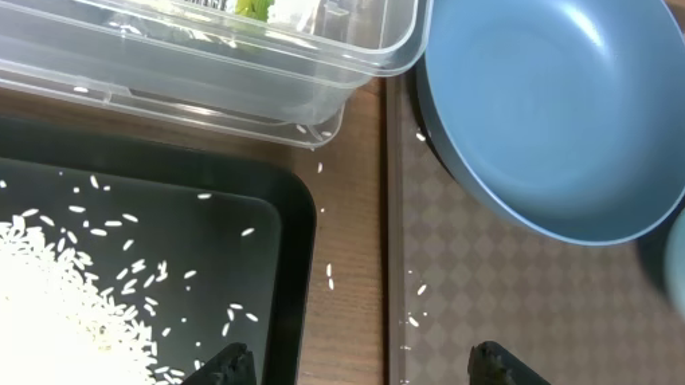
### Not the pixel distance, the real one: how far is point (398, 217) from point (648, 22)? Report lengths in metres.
Estimated: 0.214 metres.

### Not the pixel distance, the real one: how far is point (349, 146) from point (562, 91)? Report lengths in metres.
Estimated: 0.164 metres.

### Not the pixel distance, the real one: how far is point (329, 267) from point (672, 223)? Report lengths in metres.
Estimated: 0.268 metres.

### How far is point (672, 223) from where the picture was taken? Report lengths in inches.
Somewhere near 12.5 inches.

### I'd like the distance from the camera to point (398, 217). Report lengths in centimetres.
About 26.0 centimetres.

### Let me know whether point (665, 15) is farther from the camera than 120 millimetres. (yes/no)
Yes

